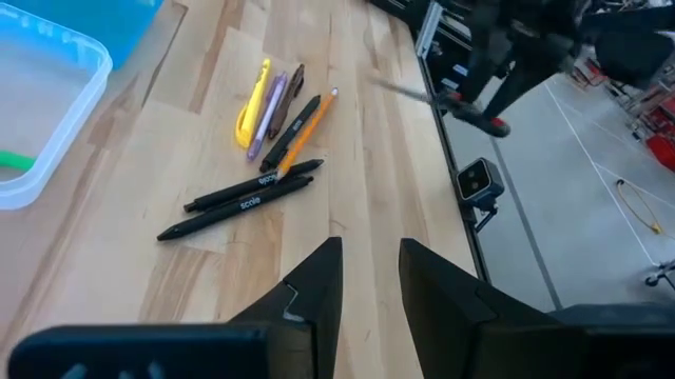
Operator: To crop the purple pen seen at (x=280, y=80) out of the photo while keeping the green marker seen at (x=19, y=162), which edge should you trim from: top or bottom?
1. bottom
2. top
Robot: 2.
Operator: If the green marker seen at (x=19, y=162) had to be moved to sit on the centre marker, should it go left or right?
1. right
2. left
Robot: 1.
Operator: To stretch a string straight from the camera to one object, which needs the longer string, the purple pen seen at (x=280, y=80) or the green marker seen at (x=19, y=162)?
1. the green marker
2. the purple pen
Robot: 2.
Operator: Switching this landscape shot to portrait by rotating it 90 degrees to the left, is the yellow pencil seen at (x=291, y=156) above or below the green marker seen at (x=19, y=162)?
1. above
2. below
Robot: 1.
Operator: Which direction should the green marker seen at (x=19, y=162) be pushed, away from the camera or toward the camera, so it ends up the same distance from the lens as the yellow pencil seen at (x=291, y=156)?
1. toward the camera
2. away from the camera
Robot: 2.
Operator: Which word, left or right, makes 'the purple pen seen at (x=280, y=80) is not to the ___ of the gripper' true from the camera's view?
1. right
2. left
Robot: 1.
